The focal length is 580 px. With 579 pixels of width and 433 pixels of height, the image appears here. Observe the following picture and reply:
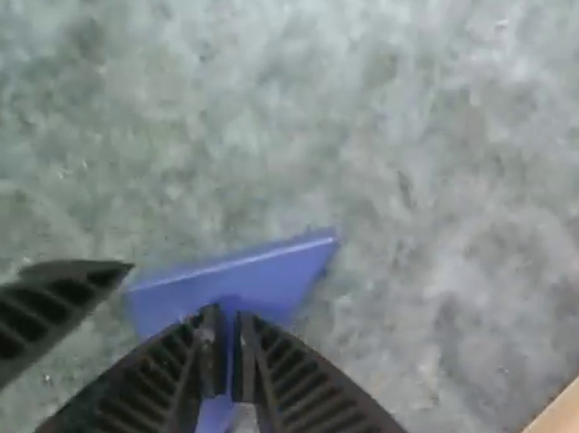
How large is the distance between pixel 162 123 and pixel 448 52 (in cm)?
6.4

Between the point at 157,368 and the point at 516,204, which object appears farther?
the point at 516,204

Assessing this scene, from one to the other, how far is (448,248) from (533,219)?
0.020m

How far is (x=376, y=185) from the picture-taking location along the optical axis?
0.433 ft

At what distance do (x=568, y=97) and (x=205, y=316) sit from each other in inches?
3.59

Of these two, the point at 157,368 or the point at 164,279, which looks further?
the point at 164,279

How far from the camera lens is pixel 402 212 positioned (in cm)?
13.3

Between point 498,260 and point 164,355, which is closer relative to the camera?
point 164,355

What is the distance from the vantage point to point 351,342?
0.447 ft

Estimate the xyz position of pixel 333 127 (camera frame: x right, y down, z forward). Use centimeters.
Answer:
(1.0, -2.0, 13.0)

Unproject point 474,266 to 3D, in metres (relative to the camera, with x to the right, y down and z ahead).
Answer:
(0.042, 0.011, 0.135)

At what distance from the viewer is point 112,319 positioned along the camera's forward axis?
0.435ft

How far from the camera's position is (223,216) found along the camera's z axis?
131 millimetres

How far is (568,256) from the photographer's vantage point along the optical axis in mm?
136

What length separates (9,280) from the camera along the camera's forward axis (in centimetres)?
13.1

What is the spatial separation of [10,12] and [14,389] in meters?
0.085

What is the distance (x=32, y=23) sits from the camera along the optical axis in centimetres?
12.5

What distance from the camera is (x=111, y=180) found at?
12.9cm

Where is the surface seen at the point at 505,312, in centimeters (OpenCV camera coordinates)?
(4.9, 2.2, 13.7)

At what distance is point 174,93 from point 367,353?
74mm
